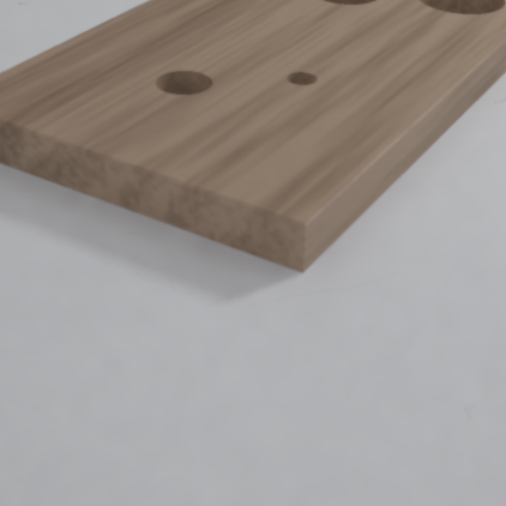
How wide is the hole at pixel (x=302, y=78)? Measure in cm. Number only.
0.8
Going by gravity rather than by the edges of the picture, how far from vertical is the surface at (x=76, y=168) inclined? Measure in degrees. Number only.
0
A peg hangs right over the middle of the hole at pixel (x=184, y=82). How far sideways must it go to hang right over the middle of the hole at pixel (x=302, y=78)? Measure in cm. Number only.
3.0
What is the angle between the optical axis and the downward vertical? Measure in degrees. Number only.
56
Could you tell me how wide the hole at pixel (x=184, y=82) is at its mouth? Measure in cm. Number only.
1.4
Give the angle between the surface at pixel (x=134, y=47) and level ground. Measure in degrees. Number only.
0
